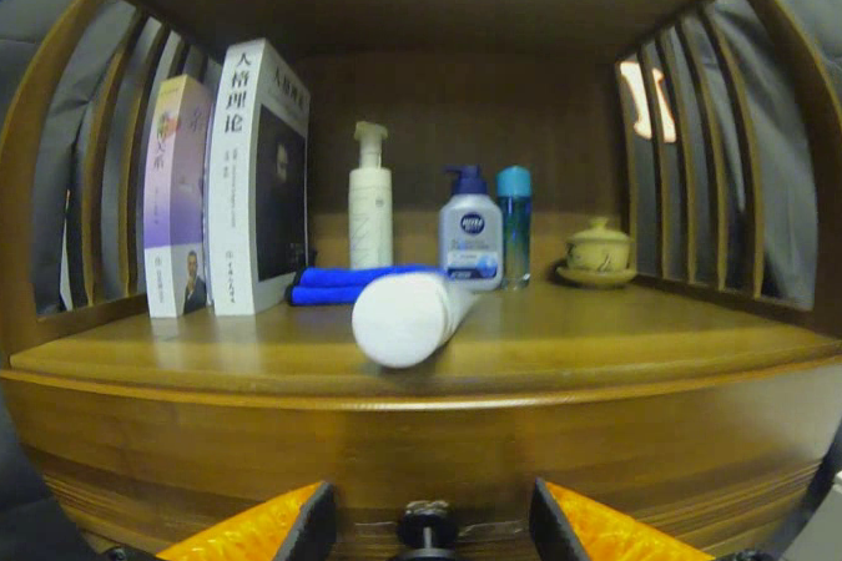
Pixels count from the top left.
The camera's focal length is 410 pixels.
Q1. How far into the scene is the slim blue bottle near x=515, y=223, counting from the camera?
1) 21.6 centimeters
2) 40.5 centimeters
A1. 2

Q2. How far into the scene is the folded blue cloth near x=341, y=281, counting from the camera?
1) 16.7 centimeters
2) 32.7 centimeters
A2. 2

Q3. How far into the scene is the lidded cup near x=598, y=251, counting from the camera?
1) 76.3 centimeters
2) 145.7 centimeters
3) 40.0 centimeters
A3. 3

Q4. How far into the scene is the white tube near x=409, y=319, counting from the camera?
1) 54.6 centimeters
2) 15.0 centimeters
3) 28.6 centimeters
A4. 2

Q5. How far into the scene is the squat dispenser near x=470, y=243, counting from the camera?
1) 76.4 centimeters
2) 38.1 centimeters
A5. 2

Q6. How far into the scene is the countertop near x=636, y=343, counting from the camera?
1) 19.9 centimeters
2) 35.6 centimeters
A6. 1

